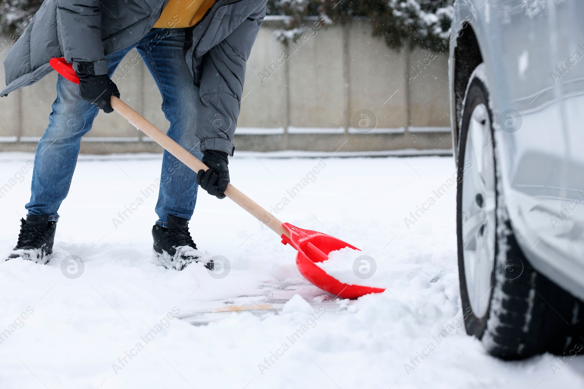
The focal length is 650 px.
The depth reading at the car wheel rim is five feet.
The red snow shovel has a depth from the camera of seven feet.
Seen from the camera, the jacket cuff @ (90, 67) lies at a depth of six feet.
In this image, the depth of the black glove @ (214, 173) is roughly seven feet.
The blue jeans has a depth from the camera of seven feet.
